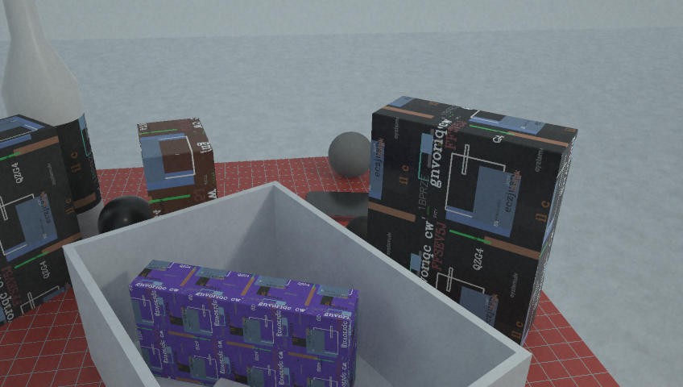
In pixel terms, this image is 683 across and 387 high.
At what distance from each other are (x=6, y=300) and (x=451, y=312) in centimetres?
42.4

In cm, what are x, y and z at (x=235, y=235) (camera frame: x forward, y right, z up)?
(53.5, -10.3, -4.0)

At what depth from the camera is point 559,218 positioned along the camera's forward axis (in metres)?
1.98

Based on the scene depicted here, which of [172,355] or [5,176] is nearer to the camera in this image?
[172,355]

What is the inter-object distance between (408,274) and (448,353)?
0.206 ft

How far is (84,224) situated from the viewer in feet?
2.14

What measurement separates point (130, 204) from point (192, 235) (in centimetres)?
15.2

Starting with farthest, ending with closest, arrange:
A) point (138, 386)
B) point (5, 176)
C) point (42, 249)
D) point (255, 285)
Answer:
1. point (42, 249)
2. point (5, 176)
3. point (255, 285)
4. point (138, 386)

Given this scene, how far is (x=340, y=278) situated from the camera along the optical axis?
1.601 ft

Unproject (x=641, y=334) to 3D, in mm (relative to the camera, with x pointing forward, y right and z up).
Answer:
(1438, 786, -370)

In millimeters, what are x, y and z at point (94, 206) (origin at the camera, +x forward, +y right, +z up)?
(659, -296, -16)

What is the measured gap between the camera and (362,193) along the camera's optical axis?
2.520ft

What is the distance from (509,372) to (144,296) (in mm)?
276

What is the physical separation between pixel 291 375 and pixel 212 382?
0.07 meters

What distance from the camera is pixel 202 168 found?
0.52 m

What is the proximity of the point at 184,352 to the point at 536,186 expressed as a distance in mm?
314

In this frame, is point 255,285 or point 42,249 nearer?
point 255,285

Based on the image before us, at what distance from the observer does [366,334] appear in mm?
478

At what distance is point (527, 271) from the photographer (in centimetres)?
46.5

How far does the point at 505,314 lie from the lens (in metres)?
0.49

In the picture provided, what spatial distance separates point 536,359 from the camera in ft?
1.65

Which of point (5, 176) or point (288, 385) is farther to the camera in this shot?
point (5, 176)

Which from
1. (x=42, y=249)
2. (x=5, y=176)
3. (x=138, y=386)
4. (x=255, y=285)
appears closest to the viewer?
(x=138, y=386)
